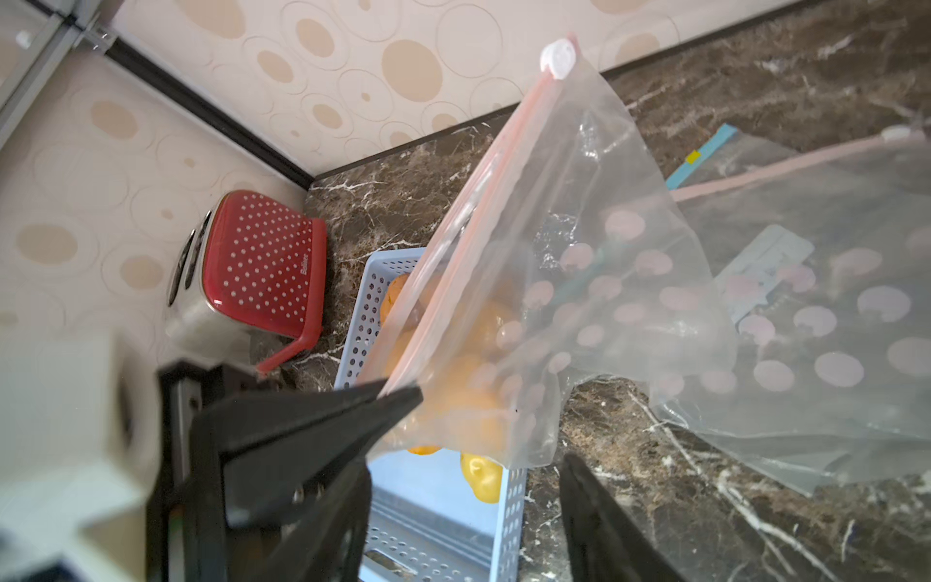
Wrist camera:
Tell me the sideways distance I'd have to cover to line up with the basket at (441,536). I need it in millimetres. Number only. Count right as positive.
-28
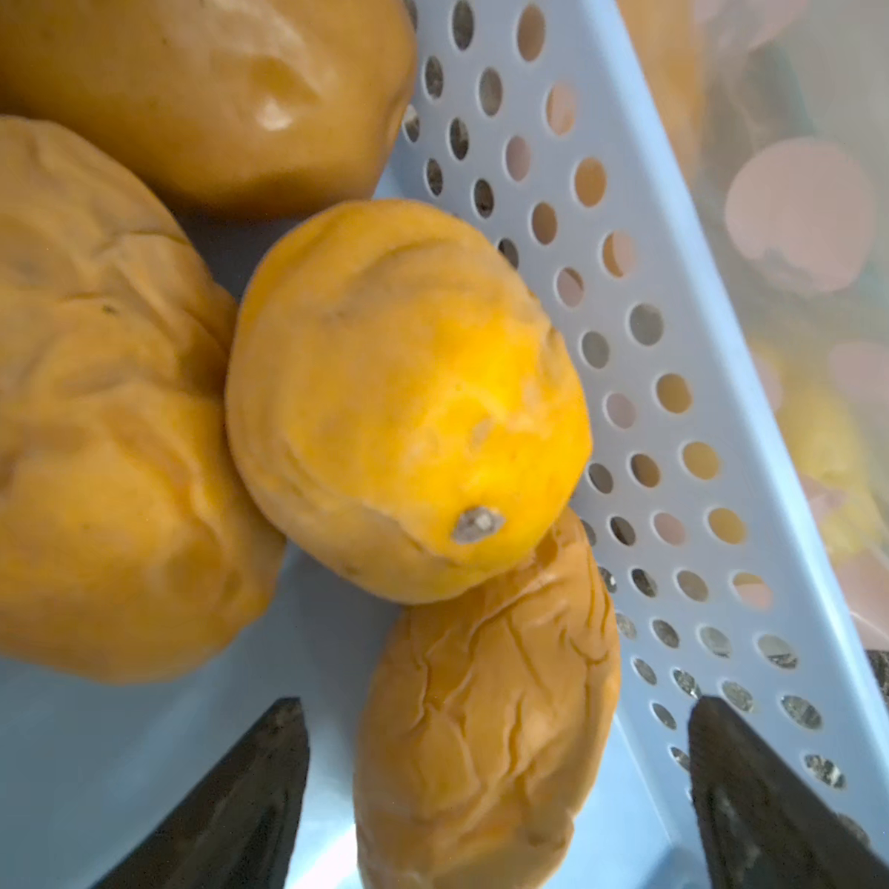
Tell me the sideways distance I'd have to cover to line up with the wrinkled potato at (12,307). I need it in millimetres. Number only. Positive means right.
-67
